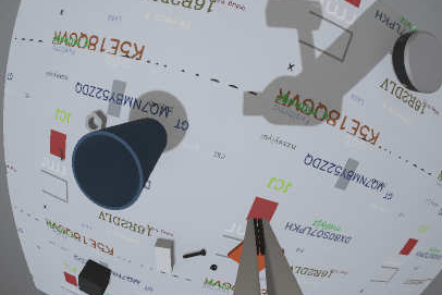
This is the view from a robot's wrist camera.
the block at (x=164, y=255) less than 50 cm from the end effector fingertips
yep

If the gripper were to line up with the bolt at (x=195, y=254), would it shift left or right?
left

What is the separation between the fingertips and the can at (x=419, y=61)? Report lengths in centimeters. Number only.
28.1

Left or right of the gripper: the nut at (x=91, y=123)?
left

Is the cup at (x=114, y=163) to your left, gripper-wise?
yep

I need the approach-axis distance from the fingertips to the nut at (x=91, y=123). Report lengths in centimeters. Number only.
16.0

